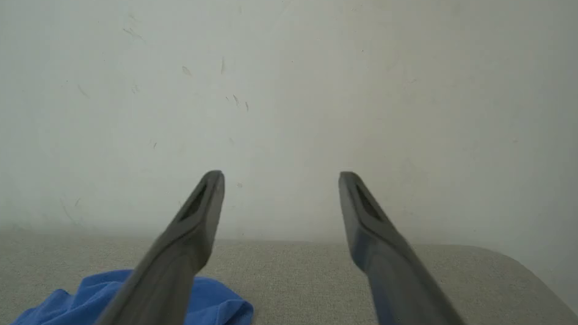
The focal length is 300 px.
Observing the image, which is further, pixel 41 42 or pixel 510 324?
pixel 41 42

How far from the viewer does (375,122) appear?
489mm

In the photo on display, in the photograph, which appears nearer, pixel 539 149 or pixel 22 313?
pixel 22 313

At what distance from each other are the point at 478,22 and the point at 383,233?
1.540 ft

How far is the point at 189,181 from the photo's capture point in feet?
1.859

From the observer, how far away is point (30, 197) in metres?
0.619

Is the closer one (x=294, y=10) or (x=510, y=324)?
(x=510, y=324)

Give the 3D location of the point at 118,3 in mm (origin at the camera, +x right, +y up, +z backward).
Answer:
(-271, 252, -450)

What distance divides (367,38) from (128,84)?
40.1cm

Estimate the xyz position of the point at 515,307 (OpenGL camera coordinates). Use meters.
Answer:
(0.259, -0.166, -0.354)

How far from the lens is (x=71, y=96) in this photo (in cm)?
52.0

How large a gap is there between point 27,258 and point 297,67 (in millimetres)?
491

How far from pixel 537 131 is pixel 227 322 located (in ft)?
1.715

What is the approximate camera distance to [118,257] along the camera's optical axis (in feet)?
1.425

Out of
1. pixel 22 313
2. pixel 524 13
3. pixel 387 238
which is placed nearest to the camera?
pixel 387 238

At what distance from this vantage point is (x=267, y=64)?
0.468 meters

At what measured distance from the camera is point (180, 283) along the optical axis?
78 millimetres

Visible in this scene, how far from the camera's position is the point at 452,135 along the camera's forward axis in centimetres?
48.5

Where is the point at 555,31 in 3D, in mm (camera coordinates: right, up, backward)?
(381, 186, -412)

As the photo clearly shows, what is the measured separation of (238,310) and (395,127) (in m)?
0.350

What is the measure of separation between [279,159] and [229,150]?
9.1cm

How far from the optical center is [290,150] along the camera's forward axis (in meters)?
0.523

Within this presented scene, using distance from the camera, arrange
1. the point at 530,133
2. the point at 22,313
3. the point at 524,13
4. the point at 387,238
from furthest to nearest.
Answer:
the point at 530,133, the point at 524,13, the point at 22,313, the point at 387,238
